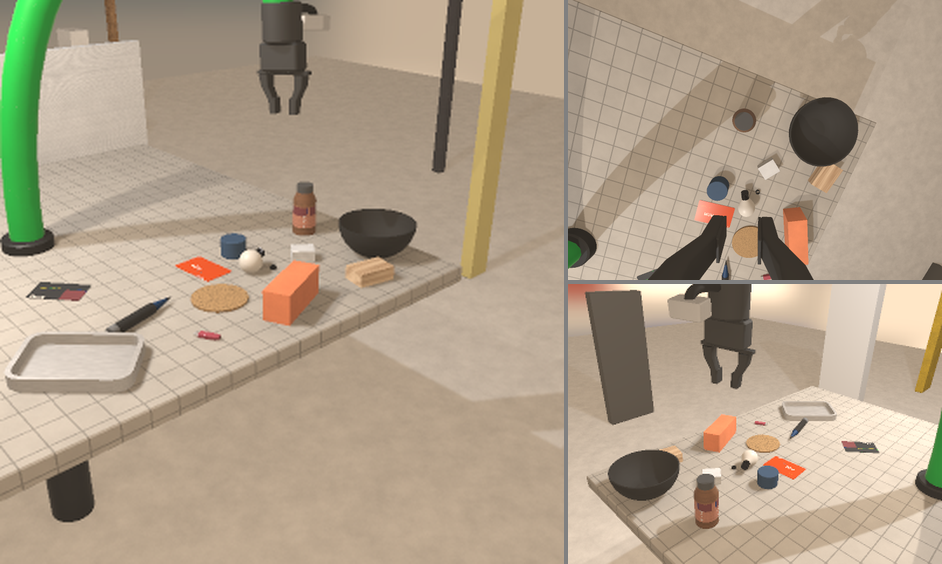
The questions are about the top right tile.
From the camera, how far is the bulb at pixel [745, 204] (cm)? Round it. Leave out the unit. 35
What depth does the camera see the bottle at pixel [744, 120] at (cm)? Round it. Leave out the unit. 26
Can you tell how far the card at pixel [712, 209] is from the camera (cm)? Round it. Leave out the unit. 38
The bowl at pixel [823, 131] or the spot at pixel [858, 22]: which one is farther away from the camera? spot at pixel [858, 22]
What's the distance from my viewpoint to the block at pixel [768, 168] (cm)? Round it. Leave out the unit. 35
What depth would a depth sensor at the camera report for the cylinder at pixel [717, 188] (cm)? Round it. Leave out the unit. 34
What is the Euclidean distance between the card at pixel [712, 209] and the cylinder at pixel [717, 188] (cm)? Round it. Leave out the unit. 8
